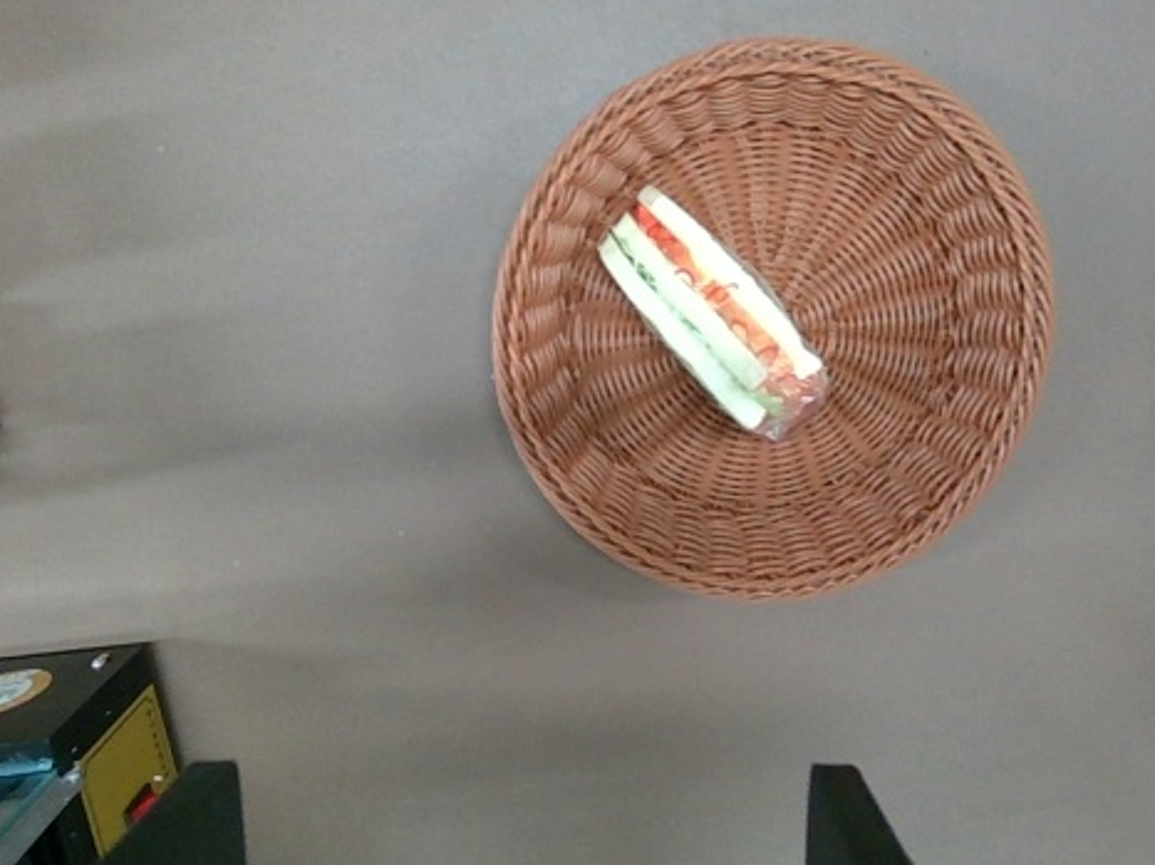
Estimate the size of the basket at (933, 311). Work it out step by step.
Physical size: about 29.0 cm
Edges: (688, 588), (855, 51)
Size in pixels = sqrt((855 - 688)^2 + (588 - 51)^2) = 562 px
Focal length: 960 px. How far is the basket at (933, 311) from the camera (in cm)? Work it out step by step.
Distance = focal length * physical size / size in pixels = 960 * 29.0 / 562 = 49.5 cm
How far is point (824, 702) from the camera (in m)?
0.621
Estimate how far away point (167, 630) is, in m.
0.604
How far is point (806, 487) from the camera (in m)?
0.570
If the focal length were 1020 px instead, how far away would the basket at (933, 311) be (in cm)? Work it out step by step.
Distance = focal length * physical size / size in pixels = 1020 * 29.0 / 562 = 52.6 cm
